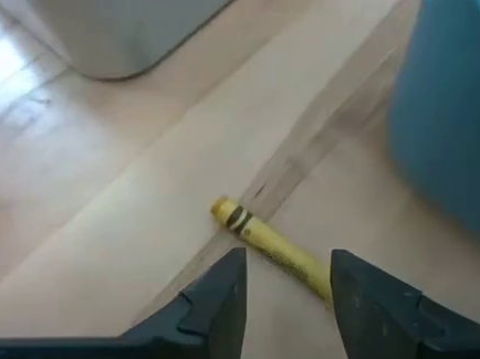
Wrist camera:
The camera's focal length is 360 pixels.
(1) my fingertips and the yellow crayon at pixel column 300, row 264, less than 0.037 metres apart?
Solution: yes
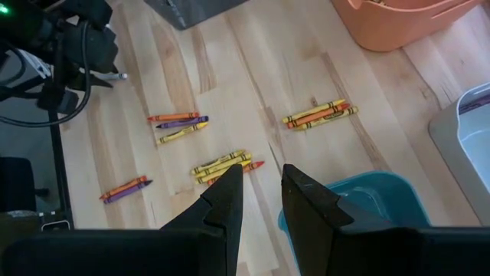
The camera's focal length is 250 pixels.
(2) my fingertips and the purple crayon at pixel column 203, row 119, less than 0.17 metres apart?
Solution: no
